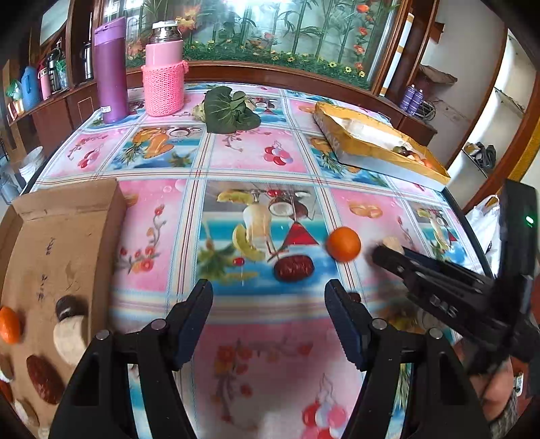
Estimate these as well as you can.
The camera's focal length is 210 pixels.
### When you look at this picture and think about how far things are from the camera, which would you say is nearer, the spot at (323, 233) or the spot at (374, 111)?
(A) the spot at (323, 233)
(B) the spot at (374, 111)
A

### Q: distance between the spot at (374, 111) and the spot at (162, 290)?
(A) 330 centimeters
(B) 70 centimeters
(C) 151 centimeters
(D) 32 centimeters
C

### What's the depth to the spot at (162, 290)?
(A) 30 centimeters
(B) 14 centimeters
(C) 7 centimeters
(D) 3 centimeters
B

### Judging by depth only, is the spot at (239, 153) nearer to the viewer than the spot at (252, 374)?
(A) Yes
(B) No
B

### So how far away from us is the spot at (180, 357) in this picture?
(A) 4 centimeters
(B) 6 centimeters
B

### At what distance from the camera does the spot at (321, 136) appear?
(A) 21 centimeters
(B) 34 centimeters
(C) 8 centimeters
(D) 13 centimeters
B

